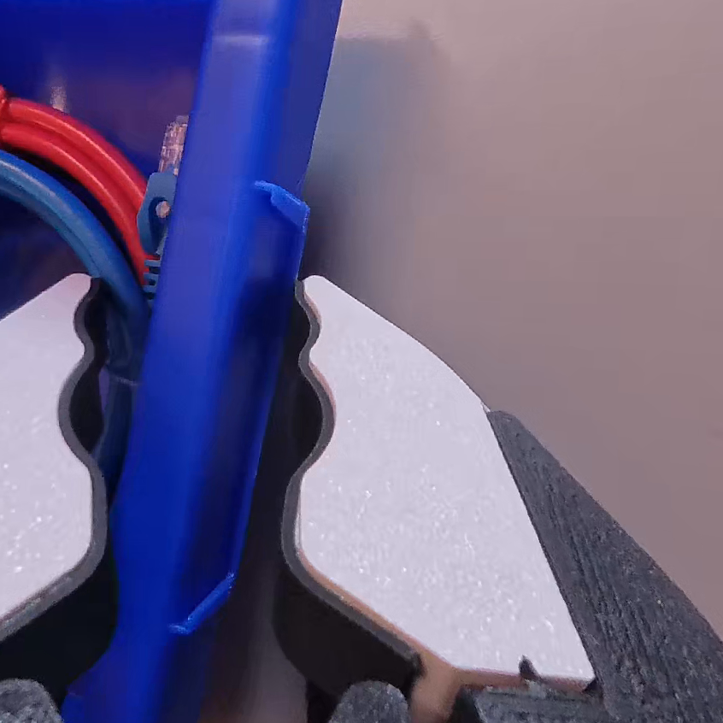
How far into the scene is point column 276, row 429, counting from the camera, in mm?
162 millimetres

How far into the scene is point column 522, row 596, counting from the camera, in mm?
76 millimetres

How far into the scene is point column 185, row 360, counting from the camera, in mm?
114 millimetres

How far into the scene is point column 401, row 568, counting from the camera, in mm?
76 millimetres

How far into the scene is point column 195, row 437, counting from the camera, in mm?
114 millimetres

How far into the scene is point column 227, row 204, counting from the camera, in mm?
111 millimetres

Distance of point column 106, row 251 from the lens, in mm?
125 millimetres

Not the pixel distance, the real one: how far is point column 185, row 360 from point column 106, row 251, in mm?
31 millimetres

